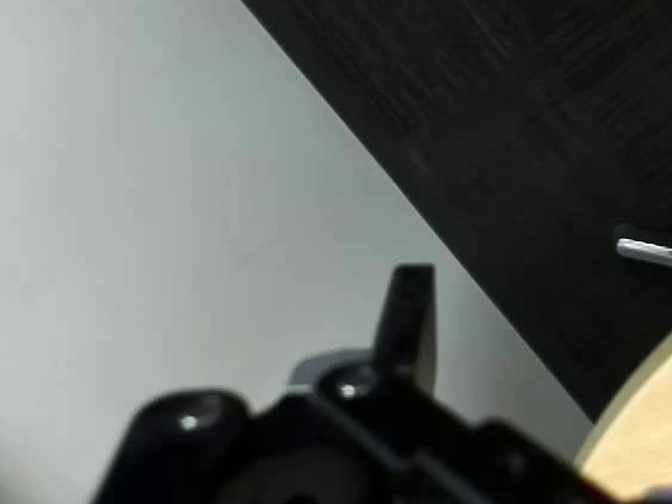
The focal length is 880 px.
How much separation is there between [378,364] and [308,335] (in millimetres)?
740

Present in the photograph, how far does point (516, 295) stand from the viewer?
128.6 cm

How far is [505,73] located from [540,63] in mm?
49

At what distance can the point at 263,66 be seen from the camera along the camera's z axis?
113.6 cm

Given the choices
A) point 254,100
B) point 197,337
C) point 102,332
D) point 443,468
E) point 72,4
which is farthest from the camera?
point 254,100

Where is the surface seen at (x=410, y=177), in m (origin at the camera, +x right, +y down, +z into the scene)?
(0.107, -0.108, 1.262)

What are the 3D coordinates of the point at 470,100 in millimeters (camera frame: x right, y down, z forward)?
(186, -210, 1197)

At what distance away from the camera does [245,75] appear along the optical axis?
1082mm

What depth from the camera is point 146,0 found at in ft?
3.270

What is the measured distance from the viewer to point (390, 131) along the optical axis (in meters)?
1.244

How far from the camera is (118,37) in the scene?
2.959 feet

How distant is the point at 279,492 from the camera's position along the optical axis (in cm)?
11.8

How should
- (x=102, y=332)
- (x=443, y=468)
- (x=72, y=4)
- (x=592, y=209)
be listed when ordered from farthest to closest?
(x=592, y=209), (x=72, y=4), (x=102, y=332), (x=443, y=468)

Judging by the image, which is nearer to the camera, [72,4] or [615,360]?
[72,4]

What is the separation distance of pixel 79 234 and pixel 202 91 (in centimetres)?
31.8

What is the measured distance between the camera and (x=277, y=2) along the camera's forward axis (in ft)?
4.001

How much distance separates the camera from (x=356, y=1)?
1189 millimetres

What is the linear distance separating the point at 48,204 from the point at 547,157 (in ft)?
2.343

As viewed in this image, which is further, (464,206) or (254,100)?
(464,206)

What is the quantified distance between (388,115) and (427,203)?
140 millimetres

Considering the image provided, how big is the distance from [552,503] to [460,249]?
1208 mm

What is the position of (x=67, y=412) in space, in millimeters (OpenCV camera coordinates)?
(-170, 103, 619)
